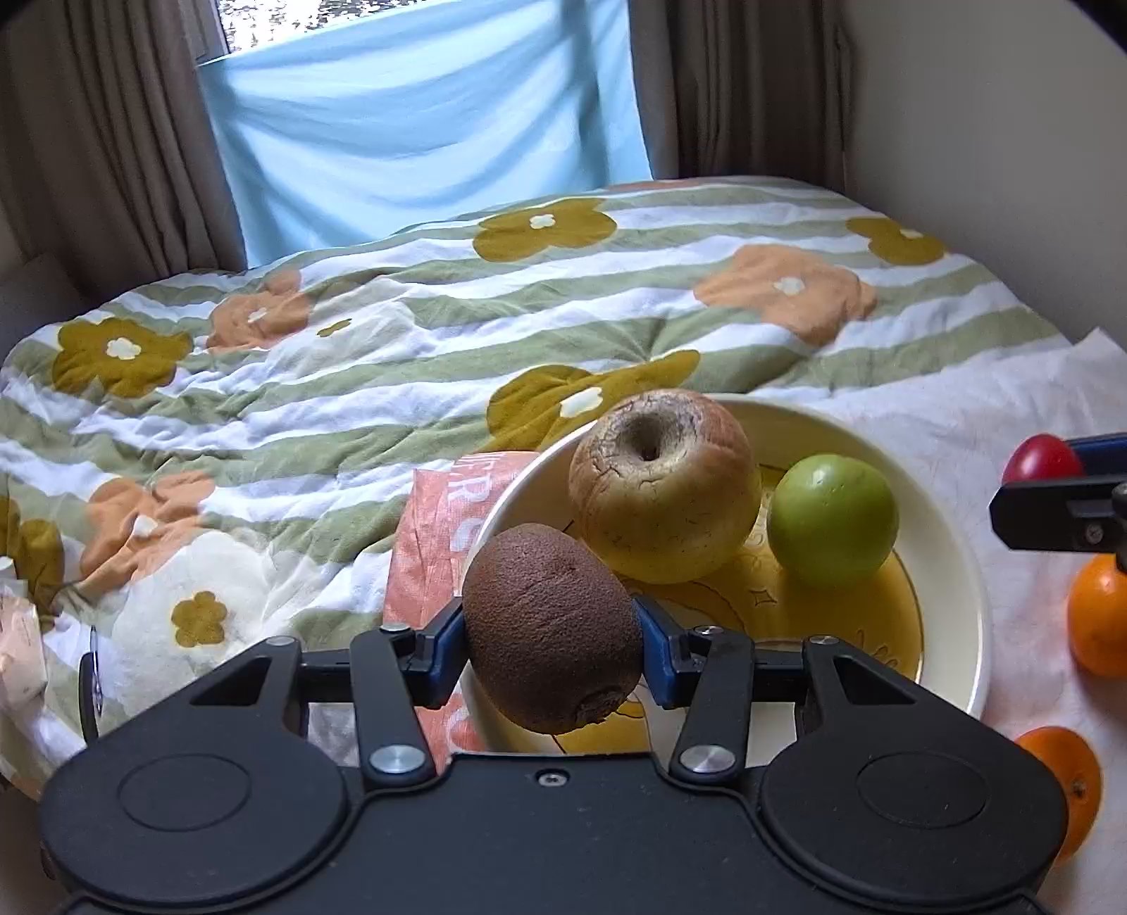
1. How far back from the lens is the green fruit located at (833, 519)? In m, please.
0.163 m
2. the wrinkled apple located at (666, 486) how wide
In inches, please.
2.6 in
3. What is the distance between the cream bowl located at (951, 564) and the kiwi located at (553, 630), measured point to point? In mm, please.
161 mm
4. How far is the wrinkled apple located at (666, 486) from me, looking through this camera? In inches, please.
6.5 in
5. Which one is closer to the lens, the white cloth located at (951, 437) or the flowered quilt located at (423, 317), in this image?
the white cloth
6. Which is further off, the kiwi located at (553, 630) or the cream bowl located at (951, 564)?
the cream bowl
